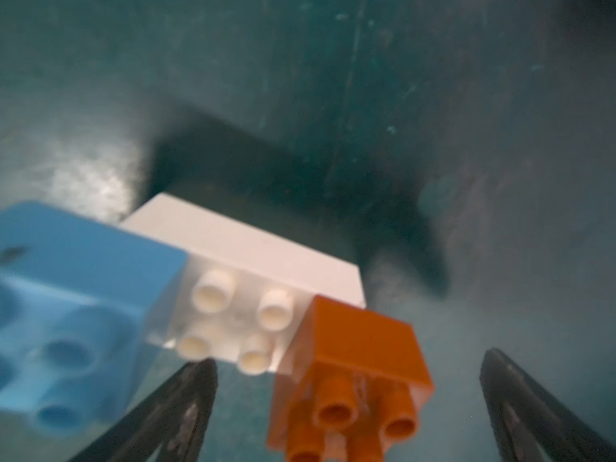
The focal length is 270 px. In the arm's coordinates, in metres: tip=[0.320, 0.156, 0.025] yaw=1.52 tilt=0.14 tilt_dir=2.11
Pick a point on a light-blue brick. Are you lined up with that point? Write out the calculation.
Light-blue brick: at (53, 271)
Where the gripper would land: (337, 333)
Gap right in the picture ≈ -0.056 m
Gap up in the picture ≈ 0.055 m
Picture right, in the arm's axes = (cos(yaw), sin(yaw)) = (cos(1.52), sin(1.52)) = (0.051, 0.999)
Picture up, in the arm's axes = (-sin(yaw), cos(yaw)) = (-0.999, 0.051)
Move = gap right · picture right + gap up · picture up = -0.056 · (0.051, 0.999) + 0.055 · (-0.999, 0.051) = (-0.058, -0.053) m
Goal = tip + move = (0.320, 0.156) + (-0.058, -0.053) = (0.262, 0.103) m
Distance to move = √((-0.058)² + (-0.053)²) = 0.079 m
Lined up (within 0.02 m)? 0.079 ≥ 0.02, so no
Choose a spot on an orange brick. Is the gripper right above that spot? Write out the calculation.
Orange brick: at (355, 338)
Where the gripper would land: (337, 333)
Gap right in the picture ≈ 0.002 m
Gap up in the picture ≈ 0.029 m
Picture right, in the arm's axes = (cos(yaw), sin(yaw)) = (cos(1.52), sin(1.52)) = (0.051, 0.999)
Picture up, in the arm's axes = (-sin(yaw), cos(yaw)) = (-0.999, 0.051)
Move = gap right · picture right + gap up · picture up = 0.002 · (0.051, 0.999) + 0.029 · (-0.999, 0.051) = (-0.029, 0.003) m
Goal = tip + move = (0.320, 0.156) + (-0.029, 0.003) = (0.291, 0.159) m
Distance to move = √((-0.029)² + 0.003²) = 0.029 m
Lined up (within 0.02 m)? 0.029 ≥ 0.02, so no
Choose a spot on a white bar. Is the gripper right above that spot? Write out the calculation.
White bar: at (241, 245)
Where the gripper would land: (337, 333)
Gap right in the picture ≈ -0.028 m
Gap up in the picture ≈ 0.047 m
Picture right, in the arm's axes = (cos(yaw), sin(yaw)) = (cos(1.52), sin(1.52)) = (0.051, 0.999)
Picture up, in the arm's axes = (-sin(yaw), cos(yaw)) = (-0.999, 0.051)
Move = gap right · picture right + gap up · picture up = -0.028 · (0.051, 0.999) + 0.047 · (-0.999, 0.051) = (-0.048, -0.026) m
Goal = tip + move = (0.320, 0.156) + (-0.048, -0.026) = (0.272, 0.130) m
Distance to move = √((-0.048)² + (-0.026)²) = 0.055 m
Lined up (within 0.02 m)? 0.055 ≥ 0.02, so no
